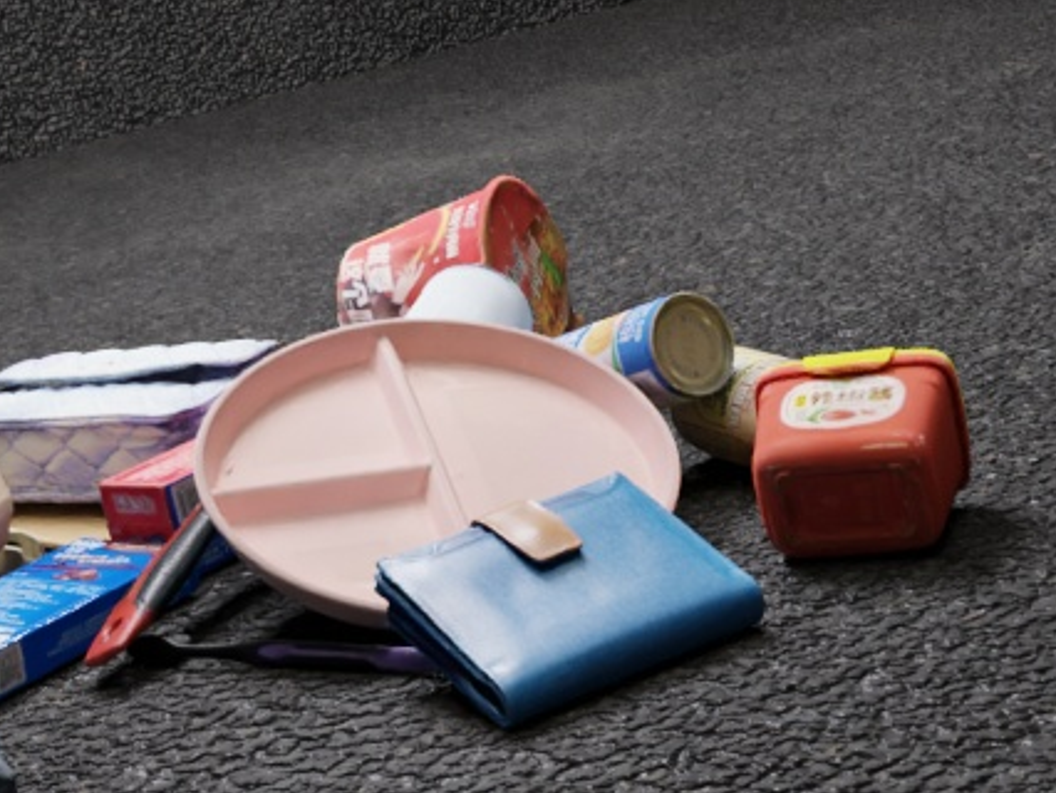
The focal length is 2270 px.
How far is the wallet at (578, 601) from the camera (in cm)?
95.8
